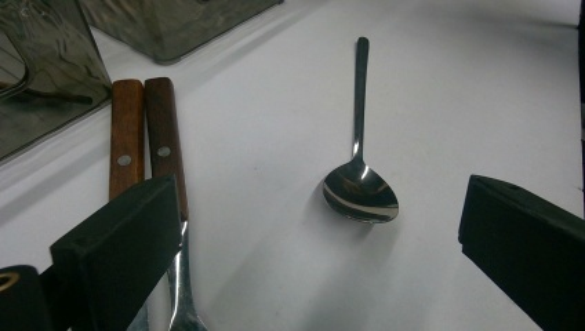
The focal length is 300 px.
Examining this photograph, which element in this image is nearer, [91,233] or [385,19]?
[91,233]

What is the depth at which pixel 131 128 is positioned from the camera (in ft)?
0.501

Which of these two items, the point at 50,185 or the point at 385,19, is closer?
the point at 50,185

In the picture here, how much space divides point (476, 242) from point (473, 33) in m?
0.292

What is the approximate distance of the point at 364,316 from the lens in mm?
122

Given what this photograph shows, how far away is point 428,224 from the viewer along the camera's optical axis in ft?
0.504

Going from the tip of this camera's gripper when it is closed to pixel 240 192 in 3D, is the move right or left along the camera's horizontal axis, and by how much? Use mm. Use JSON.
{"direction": "left", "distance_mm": 36}

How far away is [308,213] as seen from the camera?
0.149 metres

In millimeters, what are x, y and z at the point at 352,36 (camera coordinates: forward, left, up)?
(263, -53, 114)

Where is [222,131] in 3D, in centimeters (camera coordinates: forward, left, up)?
(17.5, 4.1, 2.0)

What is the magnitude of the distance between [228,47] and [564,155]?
0.248 metres

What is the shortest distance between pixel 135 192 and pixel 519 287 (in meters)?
0.095

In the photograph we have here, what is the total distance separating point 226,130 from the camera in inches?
6.93

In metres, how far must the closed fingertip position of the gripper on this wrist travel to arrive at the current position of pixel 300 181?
0.047

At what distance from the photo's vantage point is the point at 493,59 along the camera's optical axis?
0.267 m

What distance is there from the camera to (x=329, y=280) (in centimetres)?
13.0

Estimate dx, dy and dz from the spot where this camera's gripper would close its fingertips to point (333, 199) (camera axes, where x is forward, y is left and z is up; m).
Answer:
(0.027, -0.009, -0.008)

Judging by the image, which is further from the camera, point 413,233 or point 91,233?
point 413,233

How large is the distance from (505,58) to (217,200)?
11.31 inches

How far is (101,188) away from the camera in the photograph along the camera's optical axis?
0.143 m

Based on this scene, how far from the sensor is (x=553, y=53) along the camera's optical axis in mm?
289

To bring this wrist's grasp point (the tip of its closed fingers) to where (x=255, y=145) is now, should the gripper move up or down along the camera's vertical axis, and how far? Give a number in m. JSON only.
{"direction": "up", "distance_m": 0.019}

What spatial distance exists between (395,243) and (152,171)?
0.403 ft

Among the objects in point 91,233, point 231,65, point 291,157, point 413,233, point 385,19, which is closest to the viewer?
point 91,233

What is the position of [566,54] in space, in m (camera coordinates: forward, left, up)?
(0.289, -0.266, 0.108)

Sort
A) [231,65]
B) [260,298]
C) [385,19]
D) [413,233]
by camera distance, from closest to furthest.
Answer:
[260,298] → [413,233] → [231,65] → [385,19]
